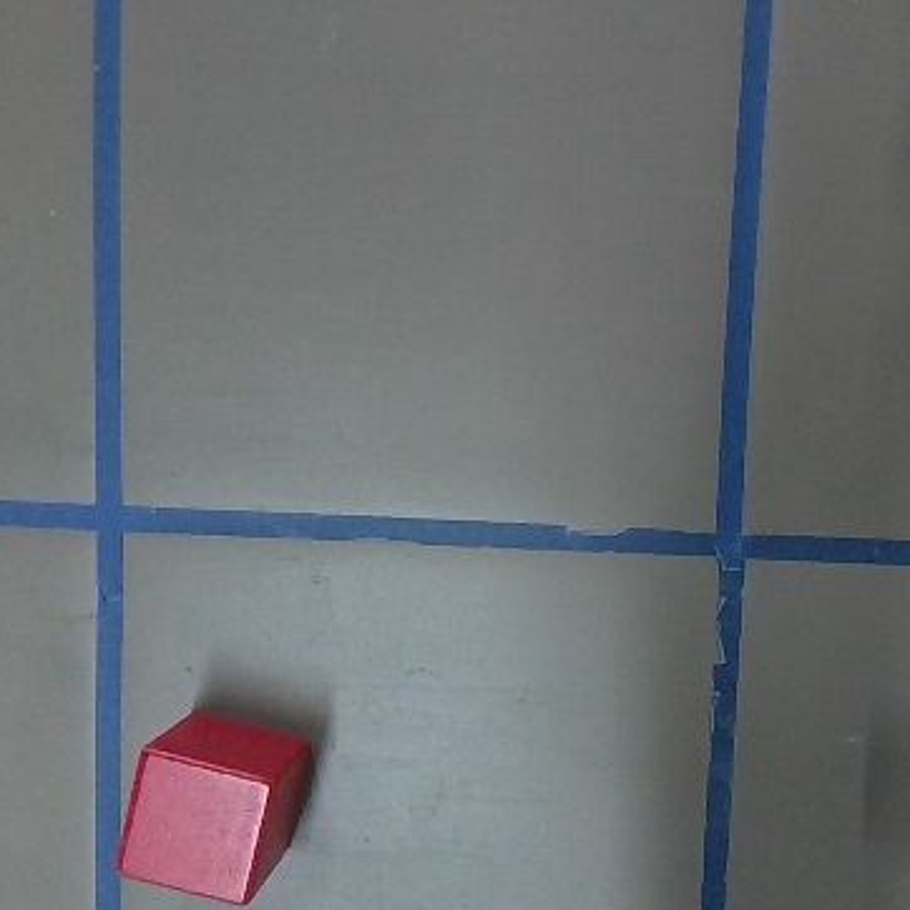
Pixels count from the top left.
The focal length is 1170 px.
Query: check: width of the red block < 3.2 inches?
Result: yes
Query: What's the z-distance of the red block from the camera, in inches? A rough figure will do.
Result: 16
